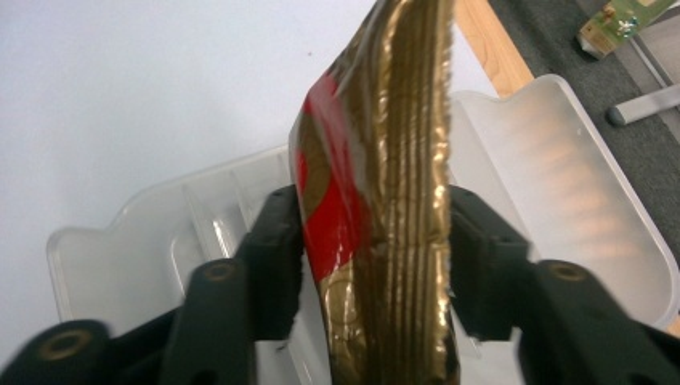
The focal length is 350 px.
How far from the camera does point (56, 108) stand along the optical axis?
0.227 m

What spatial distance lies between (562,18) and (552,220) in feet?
4.327

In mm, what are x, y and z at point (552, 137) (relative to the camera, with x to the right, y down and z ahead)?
(116, -30, 189)

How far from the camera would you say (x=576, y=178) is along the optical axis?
0.615ft

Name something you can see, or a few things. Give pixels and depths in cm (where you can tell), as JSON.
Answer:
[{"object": "container", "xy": [562, 185], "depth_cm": 19.5}, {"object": "packet", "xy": [377, 199]}]

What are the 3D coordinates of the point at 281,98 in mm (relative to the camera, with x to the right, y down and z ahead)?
(-42, -68, 252)

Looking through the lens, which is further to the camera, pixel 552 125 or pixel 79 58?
pixel 79 58

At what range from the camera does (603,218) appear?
0.593 feet

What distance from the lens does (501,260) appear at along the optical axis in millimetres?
71

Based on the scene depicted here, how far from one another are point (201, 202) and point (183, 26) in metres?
0.137

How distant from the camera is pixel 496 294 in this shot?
0.074 meters

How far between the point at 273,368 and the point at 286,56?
213mm

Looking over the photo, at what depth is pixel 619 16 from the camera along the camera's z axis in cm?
103.7

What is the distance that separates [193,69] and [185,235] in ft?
0.389

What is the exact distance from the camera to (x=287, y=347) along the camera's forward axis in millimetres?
208

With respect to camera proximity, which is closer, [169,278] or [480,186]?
[169,278]

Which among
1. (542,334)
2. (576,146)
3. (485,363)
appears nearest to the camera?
(542,334)

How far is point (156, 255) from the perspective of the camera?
0.212 m
